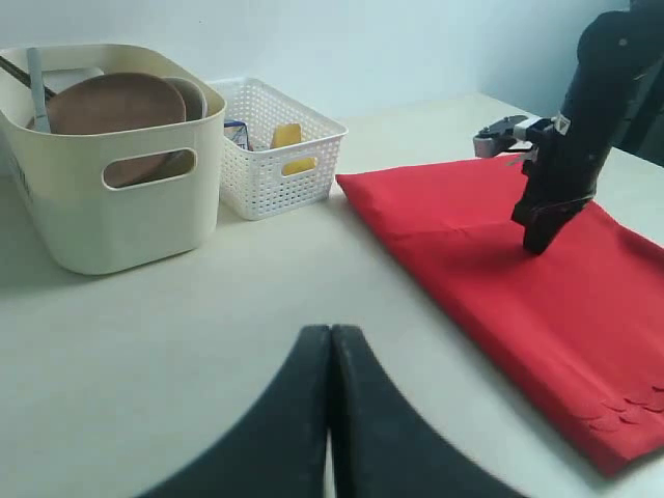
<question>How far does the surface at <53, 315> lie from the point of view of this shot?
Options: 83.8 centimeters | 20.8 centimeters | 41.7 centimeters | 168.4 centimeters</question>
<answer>41.7 centimeters</answer>
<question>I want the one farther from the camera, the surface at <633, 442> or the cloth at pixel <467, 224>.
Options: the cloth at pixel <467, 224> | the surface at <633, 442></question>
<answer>the cloth at pixel <467, 224></answer>
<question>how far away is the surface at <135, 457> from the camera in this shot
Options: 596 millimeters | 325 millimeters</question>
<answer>325 millimeters</answer>
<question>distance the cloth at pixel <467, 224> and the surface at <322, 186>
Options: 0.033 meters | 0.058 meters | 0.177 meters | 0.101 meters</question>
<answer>0.177 meters</answer>
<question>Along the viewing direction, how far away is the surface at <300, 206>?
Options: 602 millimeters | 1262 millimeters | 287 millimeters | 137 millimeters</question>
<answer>602 millimeters</answer>
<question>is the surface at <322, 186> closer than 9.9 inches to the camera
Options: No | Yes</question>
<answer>No</answer>
